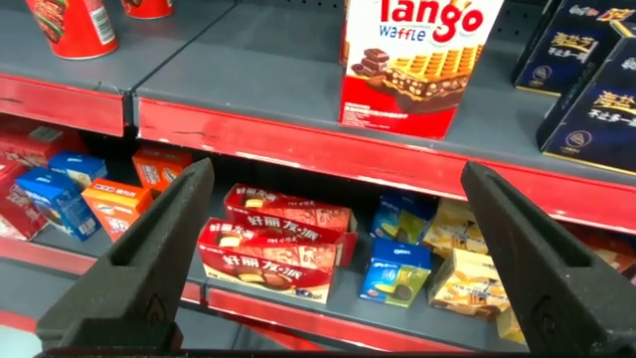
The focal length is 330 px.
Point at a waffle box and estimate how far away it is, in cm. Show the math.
Pixel: (415, 40)
Endpoints: (348, 61), (472, 69)
Size in pixels = √((472 − 348)² + (69 − 61)²) = 124 px
Actual size ≈ 9.7 cm
Depth = focal length × actual size ÷ size in pixels = 330 × 9.7 ÷ 124 = 25.8 cm
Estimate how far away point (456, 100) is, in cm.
27.3
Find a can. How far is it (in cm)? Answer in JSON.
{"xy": [74, 21], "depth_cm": 32.2}
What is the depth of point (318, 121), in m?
0.30
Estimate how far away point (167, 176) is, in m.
0.60
